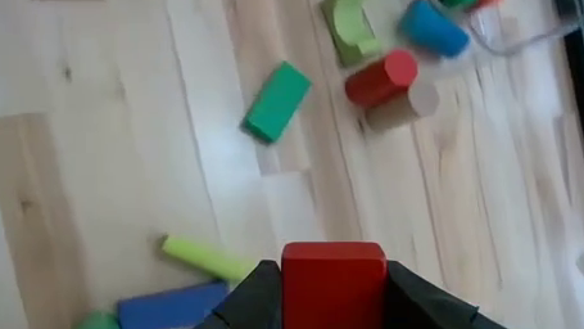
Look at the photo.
If the green cylinder near (456, 0) were pushed a little toward the left edge of the frame, would it get farther from the centre?
A) yes
B) no
Answer: B
If you slide a card upward over the picture from the bottom, which of the green cylinder near (456, 0) or the red block near (381, 81) disappears sooner?
A) the red block
B) the green cylinder
Answer: A
